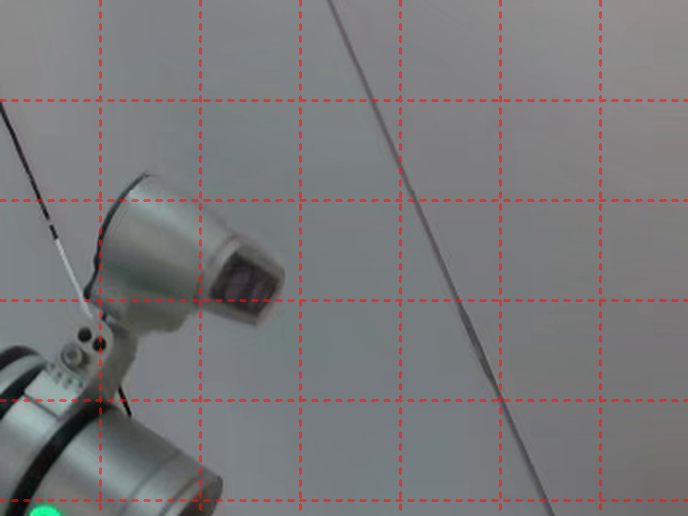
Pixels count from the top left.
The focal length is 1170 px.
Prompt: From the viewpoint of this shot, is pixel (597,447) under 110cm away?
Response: yes

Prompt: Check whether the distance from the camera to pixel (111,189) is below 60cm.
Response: no

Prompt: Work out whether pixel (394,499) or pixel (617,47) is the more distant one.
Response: Probably pixel (394,499).

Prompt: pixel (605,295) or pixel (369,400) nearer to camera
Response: Pixel (605,295), by the look of it.

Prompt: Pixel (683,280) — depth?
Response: It's about 63.8cm away.

